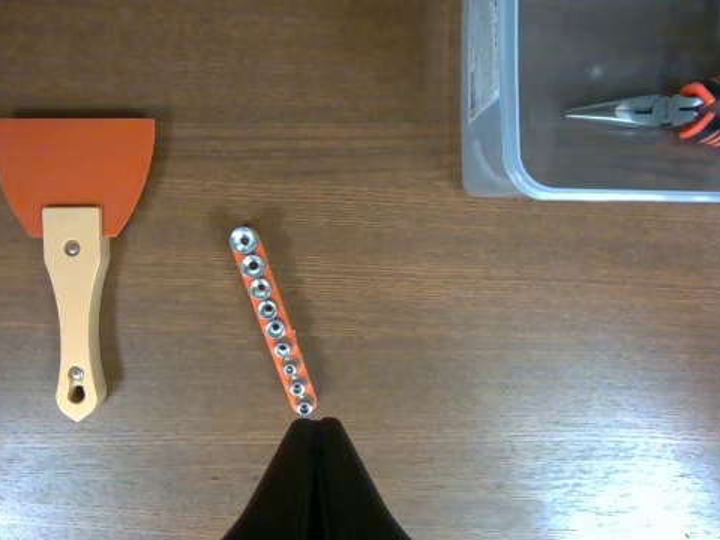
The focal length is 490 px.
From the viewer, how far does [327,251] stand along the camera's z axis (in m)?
0.309

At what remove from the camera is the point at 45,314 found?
0.290 meters

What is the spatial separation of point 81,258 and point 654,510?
40.4 cm

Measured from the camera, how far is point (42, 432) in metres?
0.293

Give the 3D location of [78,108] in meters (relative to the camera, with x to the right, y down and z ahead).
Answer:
(-0.175, -0.100, 0.288)

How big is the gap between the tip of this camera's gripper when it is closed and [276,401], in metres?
0.224

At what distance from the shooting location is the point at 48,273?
289 mm

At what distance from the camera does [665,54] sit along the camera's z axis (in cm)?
32.8

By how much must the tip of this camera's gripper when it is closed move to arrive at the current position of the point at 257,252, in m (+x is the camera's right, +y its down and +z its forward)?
(-0.053, -0.044, 0.195)

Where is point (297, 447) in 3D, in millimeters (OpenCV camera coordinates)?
(-10, 29, 79)

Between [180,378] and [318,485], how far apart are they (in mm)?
257

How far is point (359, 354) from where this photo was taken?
1.028 ft

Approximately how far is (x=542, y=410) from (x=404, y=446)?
94mm

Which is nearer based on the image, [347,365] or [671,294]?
[347,365]

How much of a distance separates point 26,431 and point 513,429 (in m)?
0.314

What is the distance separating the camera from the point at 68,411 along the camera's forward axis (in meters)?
0.279

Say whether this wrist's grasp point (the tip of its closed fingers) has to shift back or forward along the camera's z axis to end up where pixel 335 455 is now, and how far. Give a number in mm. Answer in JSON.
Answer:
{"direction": "back", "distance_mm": 18}

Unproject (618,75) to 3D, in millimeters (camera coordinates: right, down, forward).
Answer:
(166, -125, 325)

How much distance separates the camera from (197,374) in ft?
0.992

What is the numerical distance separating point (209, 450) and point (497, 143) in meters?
0.248

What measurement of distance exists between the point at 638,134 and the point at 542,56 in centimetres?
8.0

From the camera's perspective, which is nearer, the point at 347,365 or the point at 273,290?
the point at 273,290

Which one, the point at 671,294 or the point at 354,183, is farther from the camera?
the point at 671,294

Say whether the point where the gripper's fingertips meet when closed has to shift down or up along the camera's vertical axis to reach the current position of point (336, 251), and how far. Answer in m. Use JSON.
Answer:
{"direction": "up", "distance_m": 0.046}

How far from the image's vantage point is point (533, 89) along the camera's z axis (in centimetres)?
31.9
